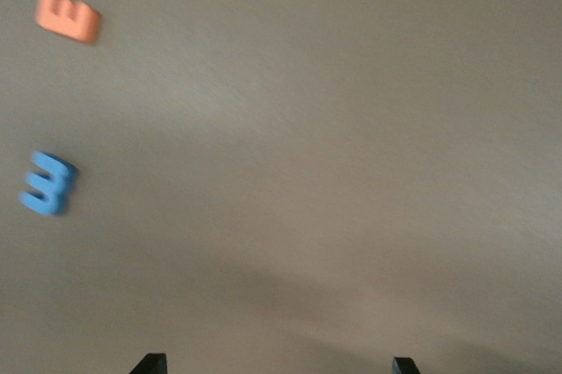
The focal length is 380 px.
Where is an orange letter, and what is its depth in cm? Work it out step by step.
Location: (76, 21)
Endpoints: (38, 6), (97, 27)
Size in the image = √((97 − 38)² + (27 − 6)²) = 63 px
Physical size ≈ 3.6 cm
Depth = focal length × physical size ÷ size in the image = 380 × 3.6 ÷ 63 = 21.7 cm
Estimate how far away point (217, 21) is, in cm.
21.7
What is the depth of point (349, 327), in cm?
22.9
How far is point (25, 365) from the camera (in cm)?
26.7
